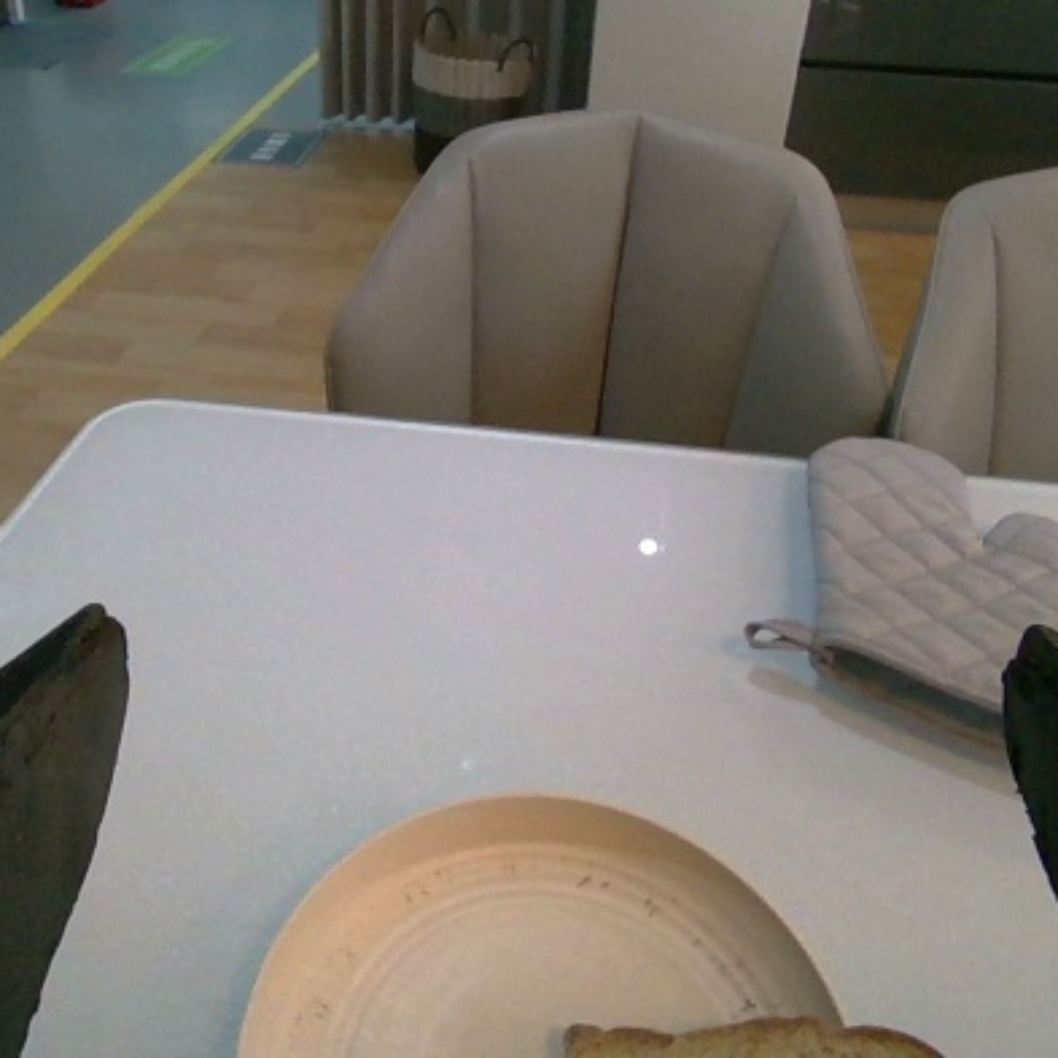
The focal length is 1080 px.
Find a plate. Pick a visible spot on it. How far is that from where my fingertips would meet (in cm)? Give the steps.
Where the fingertips would meet: at (556, 652), depth ≈ 10.2 cm
Plate: at (491, 927), depth ≈ 44.6 cm
Ahead = object depth - fingertip depth = 44.6 - 10.2 = 34.4 cm
Right of the fingertips ≈ 0.3 cm
Down from the fingertips ≈ 18.8 cm
Straight-line distance = √(ahead² + right² + down²) = √(34.4² + 0.3² + 18.8²) = 39.2 cm
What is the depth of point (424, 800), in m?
0.513
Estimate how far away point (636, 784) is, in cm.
52.2
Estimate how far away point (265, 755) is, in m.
0.535
